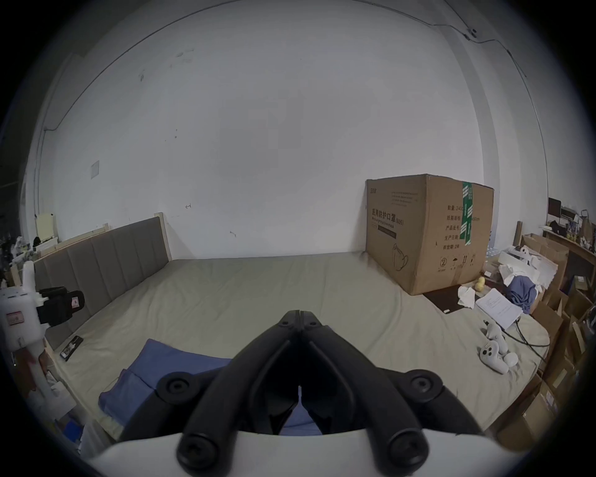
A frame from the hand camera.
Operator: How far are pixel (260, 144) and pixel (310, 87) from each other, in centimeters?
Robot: 54.1 cm.
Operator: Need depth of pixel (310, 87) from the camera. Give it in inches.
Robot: 35.5 in.
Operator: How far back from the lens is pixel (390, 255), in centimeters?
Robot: 83.1 cm.
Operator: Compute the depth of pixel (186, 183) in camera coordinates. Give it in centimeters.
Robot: 105.5 cm.
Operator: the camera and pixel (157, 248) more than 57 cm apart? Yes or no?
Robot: Yes.
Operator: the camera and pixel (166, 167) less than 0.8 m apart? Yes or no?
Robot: No.
